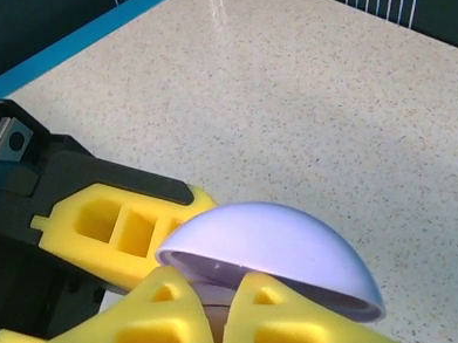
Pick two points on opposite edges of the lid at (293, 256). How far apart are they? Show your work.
Physical span: about 3.9 cm
Opposite edges: (177, 229), (372, 275)
Span in pixels = sqrt((372 - 177)^2 + (275 - 229)^2) = 200 px
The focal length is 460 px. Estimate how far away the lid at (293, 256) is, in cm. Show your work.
Distance from the camera = focal length * physical span / span in pixels = 460 * 3.9 / 200 = 9.0 cm
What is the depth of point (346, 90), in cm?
59.1
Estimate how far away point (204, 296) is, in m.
0.08
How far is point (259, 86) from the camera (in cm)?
62.5
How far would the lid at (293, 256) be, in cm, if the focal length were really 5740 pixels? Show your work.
Distance from the camera = focal length * physical span / span in pixels = 5740 * 3.9 / 200 = 111.9 cm
